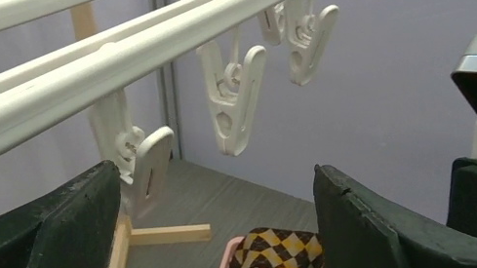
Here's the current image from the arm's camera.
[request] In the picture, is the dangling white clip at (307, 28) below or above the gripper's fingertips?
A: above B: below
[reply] A: above
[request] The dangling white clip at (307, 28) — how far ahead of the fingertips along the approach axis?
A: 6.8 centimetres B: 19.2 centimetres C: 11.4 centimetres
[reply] C: 11.4 centimetres
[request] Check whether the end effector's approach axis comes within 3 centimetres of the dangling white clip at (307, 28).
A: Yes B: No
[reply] B: No
